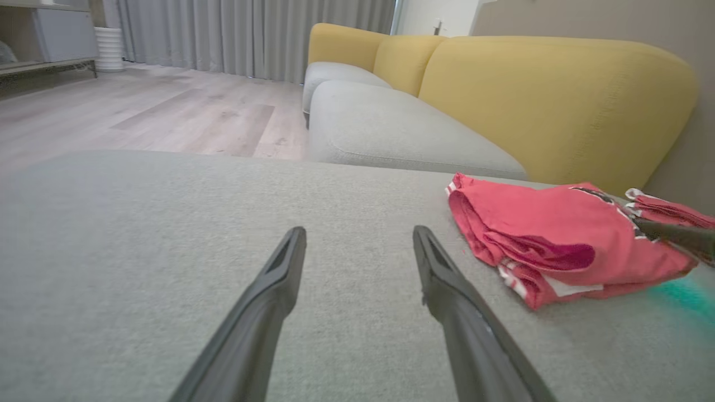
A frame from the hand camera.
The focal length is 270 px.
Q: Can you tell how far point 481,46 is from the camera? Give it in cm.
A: approximately 105 cm
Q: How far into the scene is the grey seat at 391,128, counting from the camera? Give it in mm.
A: approximately 695 mm
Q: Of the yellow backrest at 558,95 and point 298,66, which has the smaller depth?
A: the yellow backrest at 558,95
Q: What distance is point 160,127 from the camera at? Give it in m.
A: approximately 1.41 m
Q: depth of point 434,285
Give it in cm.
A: approximately 8 cm
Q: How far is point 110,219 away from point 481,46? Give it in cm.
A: approximately 126 cm
